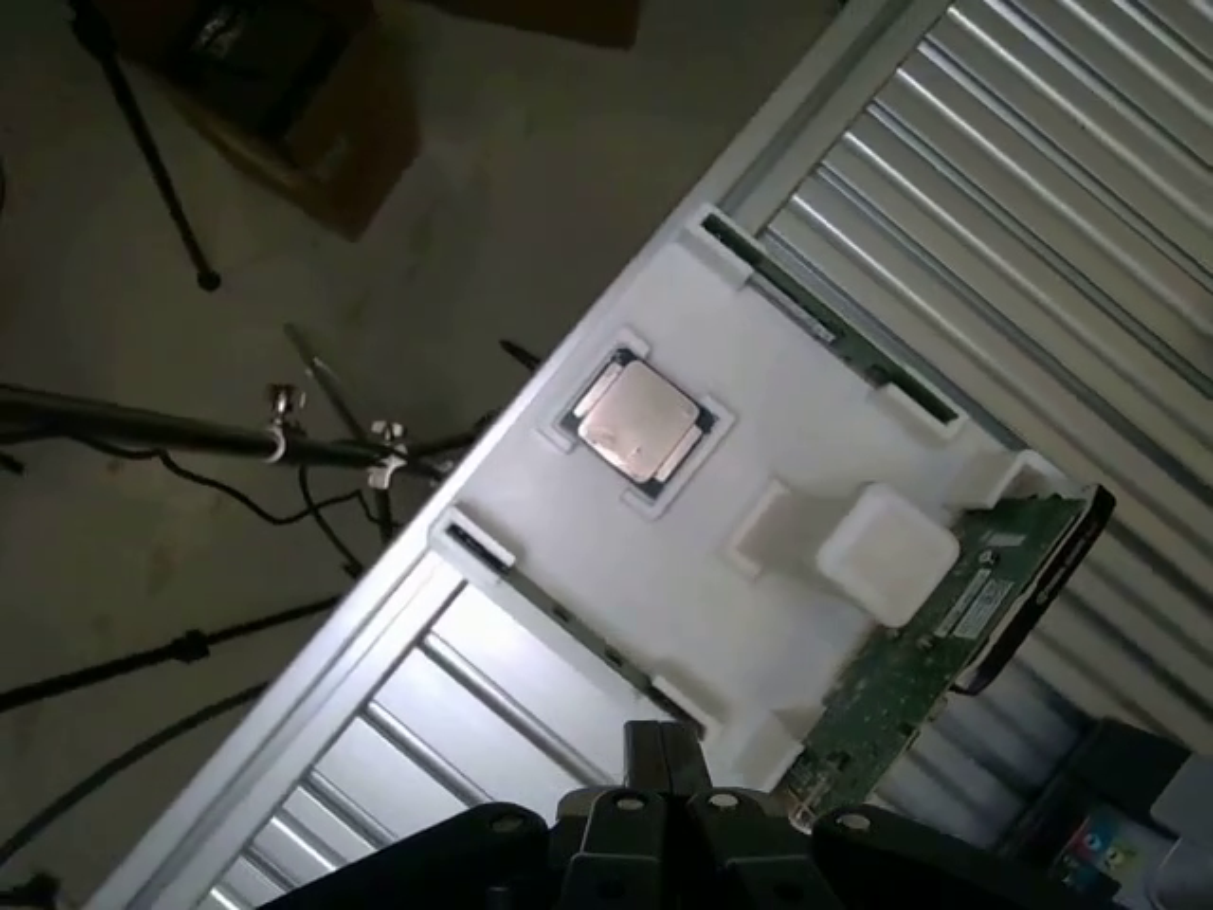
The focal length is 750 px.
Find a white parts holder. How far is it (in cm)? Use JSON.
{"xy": [865, 545], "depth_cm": 18.7}
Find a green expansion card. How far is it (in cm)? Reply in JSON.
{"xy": [1020, 548], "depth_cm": 27.1}
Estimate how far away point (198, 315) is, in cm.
119.5
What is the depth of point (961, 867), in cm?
9.0
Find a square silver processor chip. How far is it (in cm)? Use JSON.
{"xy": [637, 421], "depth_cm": 31.7}
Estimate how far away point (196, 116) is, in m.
1.006
